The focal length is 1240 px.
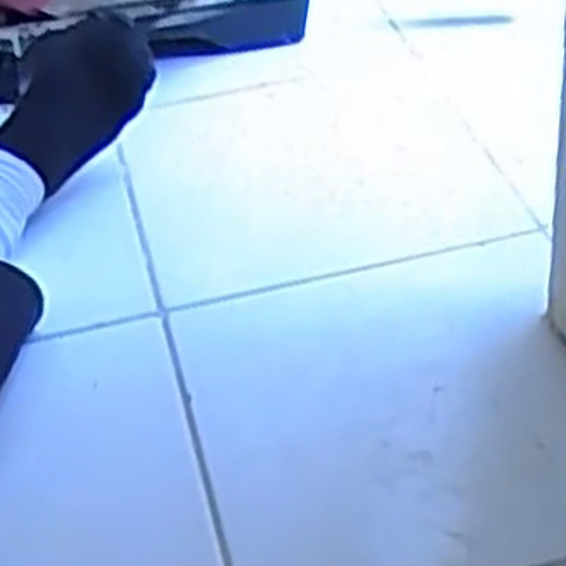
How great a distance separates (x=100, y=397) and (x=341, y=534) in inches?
8.47

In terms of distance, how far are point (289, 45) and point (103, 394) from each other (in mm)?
487

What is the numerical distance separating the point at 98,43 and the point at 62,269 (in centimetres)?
19.4

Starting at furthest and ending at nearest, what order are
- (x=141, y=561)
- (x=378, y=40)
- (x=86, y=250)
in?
(x=378, y=40) → (x=86, y=250) → (x=141, y=561)

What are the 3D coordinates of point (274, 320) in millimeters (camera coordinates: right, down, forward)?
(-6, 27, 904)

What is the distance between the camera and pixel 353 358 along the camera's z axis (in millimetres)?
847

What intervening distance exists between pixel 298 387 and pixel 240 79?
1.579ft

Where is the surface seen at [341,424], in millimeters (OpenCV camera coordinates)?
(37, 91, 802)

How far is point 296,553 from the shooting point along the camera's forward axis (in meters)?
0.729

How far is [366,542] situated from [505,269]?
27.7 centimetres

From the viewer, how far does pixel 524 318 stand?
2.875 ft

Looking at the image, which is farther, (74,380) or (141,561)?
(74,380)

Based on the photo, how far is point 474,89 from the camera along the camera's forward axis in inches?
51.29

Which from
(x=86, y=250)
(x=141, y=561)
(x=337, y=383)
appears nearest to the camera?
(x=141, y=561)

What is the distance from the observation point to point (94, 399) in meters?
0.861

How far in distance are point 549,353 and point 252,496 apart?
0.230 metres

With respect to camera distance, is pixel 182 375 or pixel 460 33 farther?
pixel 460 33

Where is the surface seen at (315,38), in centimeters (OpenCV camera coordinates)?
(3.2, -24.4, 123.6)

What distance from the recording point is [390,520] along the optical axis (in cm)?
73.6

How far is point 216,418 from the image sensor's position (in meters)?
0.829

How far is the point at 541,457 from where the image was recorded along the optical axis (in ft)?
2.533

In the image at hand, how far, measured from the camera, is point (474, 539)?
2.366 feet

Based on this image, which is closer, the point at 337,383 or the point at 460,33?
the point at 337,383
